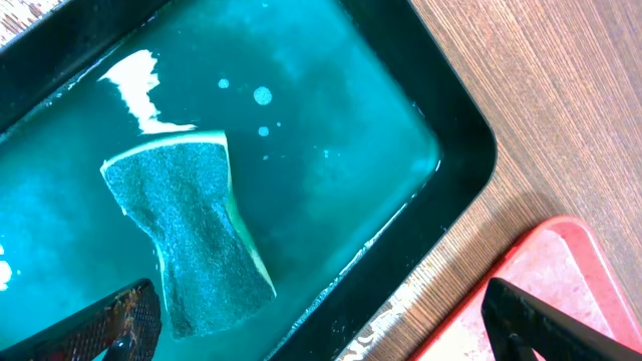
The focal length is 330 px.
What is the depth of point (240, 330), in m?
0.186
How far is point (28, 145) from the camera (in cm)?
14.5
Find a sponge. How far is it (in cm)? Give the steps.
Pixel: (168, 178)
Edges: (157, 141), (237, 322)
Apparent size = √((237 - 157)² + (322 - 141)²) = 198 px
Physical size ≈ 8.9 cm
Distance from the camera = focal length · physical size / apparent size = 330 · 8.9 / 198 = 14.8 cm
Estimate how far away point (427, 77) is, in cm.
18.4
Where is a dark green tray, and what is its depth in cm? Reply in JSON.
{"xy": [63, 44], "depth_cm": 13.0}
